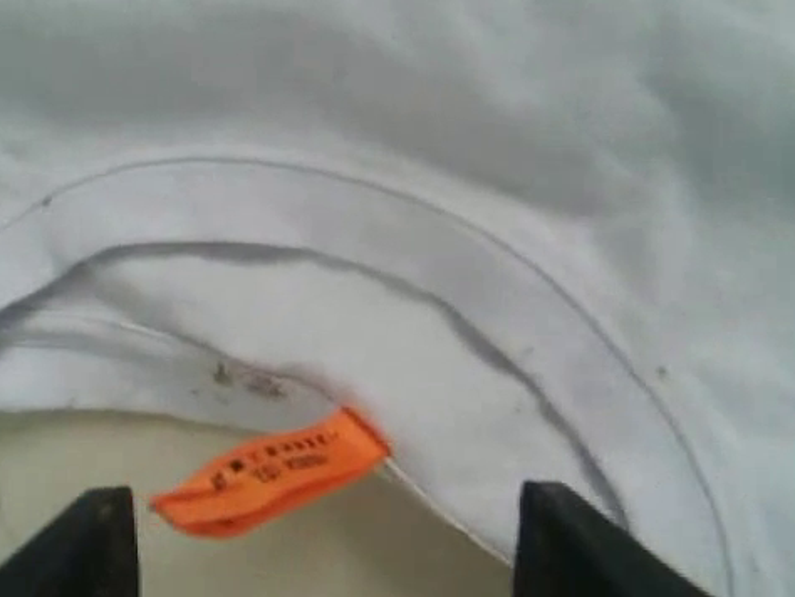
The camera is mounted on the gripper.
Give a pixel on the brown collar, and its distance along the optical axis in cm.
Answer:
not found
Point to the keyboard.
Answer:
no keyboard in this image
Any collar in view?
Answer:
yep
